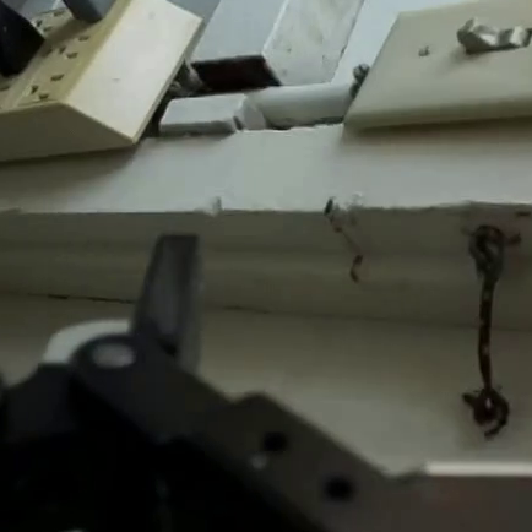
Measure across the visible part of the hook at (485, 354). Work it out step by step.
Actual size ≈ 7.4 cm
Endpoints: (484, 224), (486, 435)
Apparent size = sqrt((486 - 484)^2 + (435 - 224)^2) = 211 px
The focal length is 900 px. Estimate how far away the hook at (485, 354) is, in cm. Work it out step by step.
Depth = focal length * actual size / apparent size = 900 * 7.4 / 211 = 31.6 cm
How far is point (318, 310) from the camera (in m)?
0.377
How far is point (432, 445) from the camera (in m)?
0.316
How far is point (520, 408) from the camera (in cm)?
31.0
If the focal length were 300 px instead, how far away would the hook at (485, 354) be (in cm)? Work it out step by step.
Depth = focal length * actual size / apparent size = 300 * 7.4 / 211 = 10.5 cm
